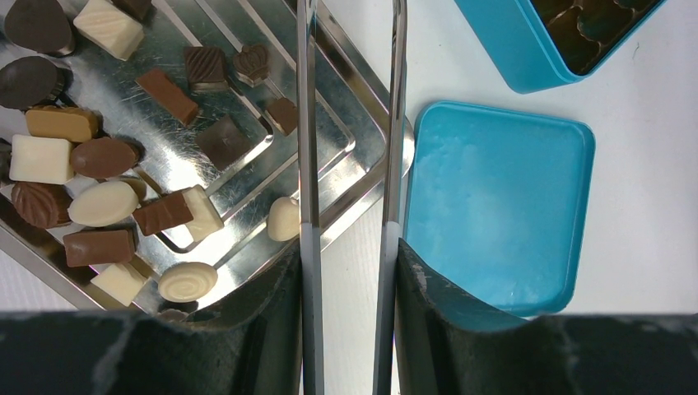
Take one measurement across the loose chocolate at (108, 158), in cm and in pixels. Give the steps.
Actual span ≈ 2.5 cm
Opposite edges: (104, 136), (112, 177)
Apparent span = √((112 - 104)² + (177 - 136)²) = 42 px
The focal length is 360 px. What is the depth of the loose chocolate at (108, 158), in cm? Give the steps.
Distance from the camera = focal length × actual span / apparent span = 360 × 2.5 / 42 = 21.4 cm
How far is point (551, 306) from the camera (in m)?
0.351
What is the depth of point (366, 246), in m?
0.293
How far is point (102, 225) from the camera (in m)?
0.222
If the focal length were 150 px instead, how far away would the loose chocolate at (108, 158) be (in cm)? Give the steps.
Distance from the camera = focal length × actual span / apparent span = 150 × 2.5 / 42 = 8.9 cm
